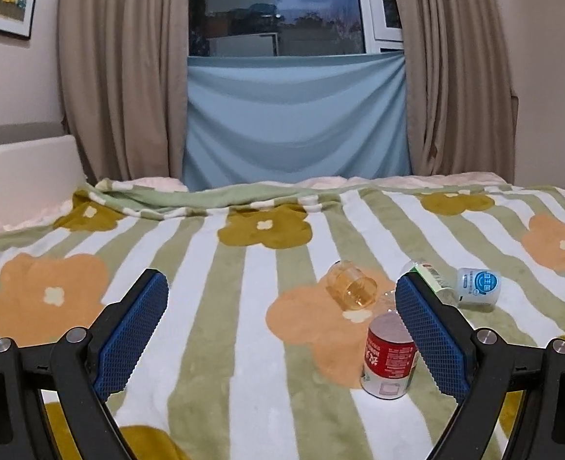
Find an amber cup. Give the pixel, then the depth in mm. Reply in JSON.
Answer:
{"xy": [352, 288], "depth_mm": 472}

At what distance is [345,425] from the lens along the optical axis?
26.9cm

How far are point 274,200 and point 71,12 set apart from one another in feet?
4.179

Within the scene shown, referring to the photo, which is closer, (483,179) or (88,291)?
(88,291)

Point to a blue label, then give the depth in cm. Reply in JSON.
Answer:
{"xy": [479, 285], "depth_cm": 39.7}

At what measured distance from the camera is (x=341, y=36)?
1.223m

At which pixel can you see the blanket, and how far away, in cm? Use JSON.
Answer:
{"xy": [196, 330], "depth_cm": 43.5}

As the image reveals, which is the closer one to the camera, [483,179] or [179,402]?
[179,402]

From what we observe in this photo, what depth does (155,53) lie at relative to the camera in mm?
967

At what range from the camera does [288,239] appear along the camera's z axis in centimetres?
73.0

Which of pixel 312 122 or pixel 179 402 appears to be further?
pixel 312 122

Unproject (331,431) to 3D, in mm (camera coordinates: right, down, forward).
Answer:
(50, 214, 263)

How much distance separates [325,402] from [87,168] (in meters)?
1.281

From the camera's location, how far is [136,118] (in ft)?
3.387

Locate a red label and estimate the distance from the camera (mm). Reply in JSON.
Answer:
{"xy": [389, 357], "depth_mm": 283}

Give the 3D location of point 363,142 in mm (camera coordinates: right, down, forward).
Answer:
(386, -407, 1351)

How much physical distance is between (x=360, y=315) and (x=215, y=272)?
0.299m

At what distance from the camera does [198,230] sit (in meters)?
0.783

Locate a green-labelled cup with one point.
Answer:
(428, 273)

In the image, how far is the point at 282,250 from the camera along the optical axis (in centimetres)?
68.9

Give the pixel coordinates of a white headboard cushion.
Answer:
[15, 176]

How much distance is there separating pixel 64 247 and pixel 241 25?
1.223 metres

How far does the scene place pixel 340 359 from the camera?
36.8 centimetres
